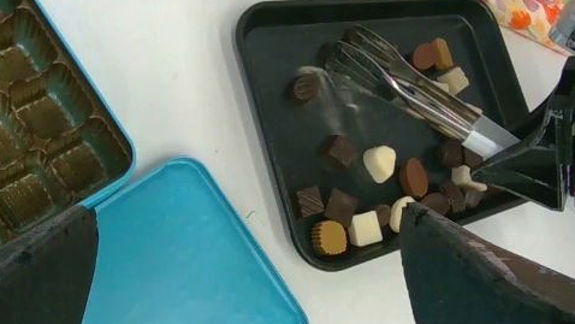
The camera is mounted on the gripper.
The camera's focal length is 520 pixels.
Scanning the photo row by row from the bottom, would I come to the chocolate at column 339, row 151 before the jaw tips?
No
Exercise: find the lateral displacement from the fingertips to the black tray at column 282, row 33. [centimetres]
Right 3 centimetres
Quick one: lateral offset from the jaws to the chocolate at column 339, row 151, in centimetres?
Right 8 centimetres
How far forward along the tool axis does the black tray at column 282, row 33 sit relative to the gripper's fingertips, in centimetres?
31 centimetres
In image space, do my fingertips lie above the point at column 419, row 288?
Yes
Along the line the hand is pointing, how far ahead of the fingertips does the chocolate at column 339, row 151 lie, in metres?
0.21 metres
